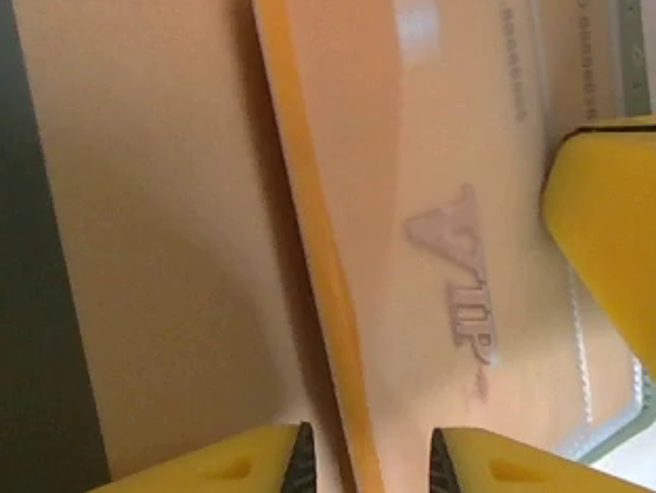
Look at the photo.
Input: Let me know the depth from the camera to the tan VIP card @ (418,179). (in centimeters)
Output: 11.2
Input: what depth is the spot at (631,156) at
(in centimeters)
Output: 11.6
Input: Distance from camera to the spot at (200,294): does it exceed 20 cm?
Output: No.
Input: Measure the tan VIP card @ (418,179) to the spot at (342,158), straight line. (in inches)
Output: 0.6
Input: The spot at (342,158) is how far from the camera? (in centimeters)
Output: 10.2
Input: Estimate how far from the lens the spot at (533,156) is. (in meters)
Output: 0.129
